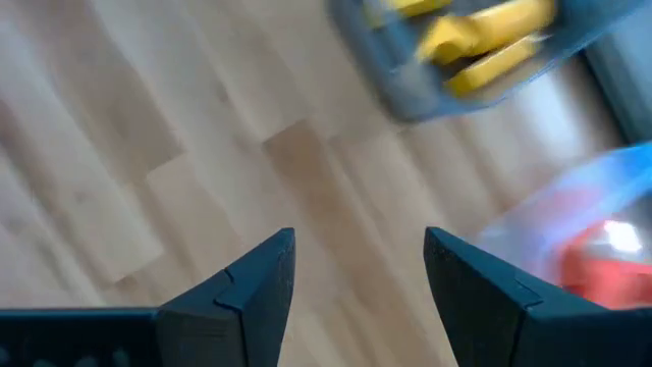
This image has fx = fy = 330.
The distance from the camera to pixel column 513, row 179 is 277 mm.
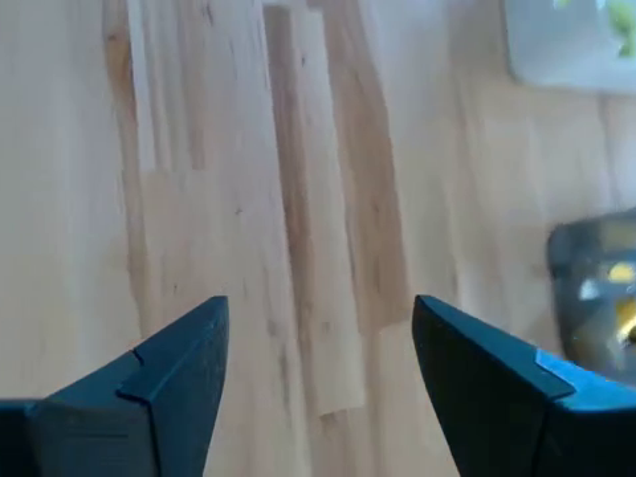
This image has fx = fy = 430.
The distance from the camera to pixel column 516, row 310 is 351 mm.
